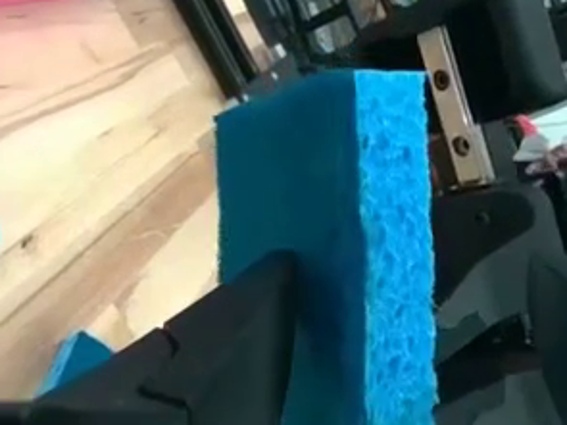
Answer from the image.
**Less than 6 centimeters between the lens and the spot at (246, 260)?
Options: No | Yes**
No

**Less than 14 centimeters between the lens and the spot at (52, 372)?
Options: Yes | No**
No

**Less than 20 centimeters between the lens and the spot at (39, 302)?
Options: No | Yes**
No

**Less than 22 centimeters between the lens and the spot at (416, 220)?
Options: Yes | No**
Yes

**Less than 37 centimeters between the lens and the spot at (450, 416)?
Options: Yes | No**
Yes

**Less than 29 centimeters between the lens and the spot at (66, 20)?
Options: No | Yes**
No

